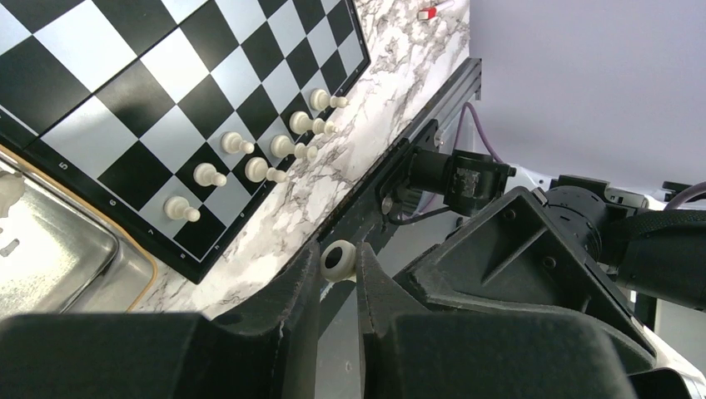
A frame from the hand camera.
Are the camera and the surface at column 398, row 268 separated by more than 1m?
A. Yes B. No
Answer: B
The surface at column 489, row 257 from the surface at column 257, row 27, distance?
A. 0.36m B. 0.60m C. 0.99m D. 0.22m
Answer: D
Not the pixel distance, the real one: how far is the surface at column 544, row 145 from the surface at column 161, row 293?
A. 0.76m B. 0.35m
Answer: A
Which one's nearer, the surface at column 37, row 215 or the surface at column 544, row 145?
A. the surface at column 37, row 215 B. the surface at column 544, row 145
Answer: A
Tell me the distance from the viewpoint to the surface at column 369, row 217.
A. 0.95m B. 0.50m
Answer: B
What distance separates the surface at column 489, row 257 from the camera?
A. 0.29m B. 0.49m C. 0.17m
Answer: C
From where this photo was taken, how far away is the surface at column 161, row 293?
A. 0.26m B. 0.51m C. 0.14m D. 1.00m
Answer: A
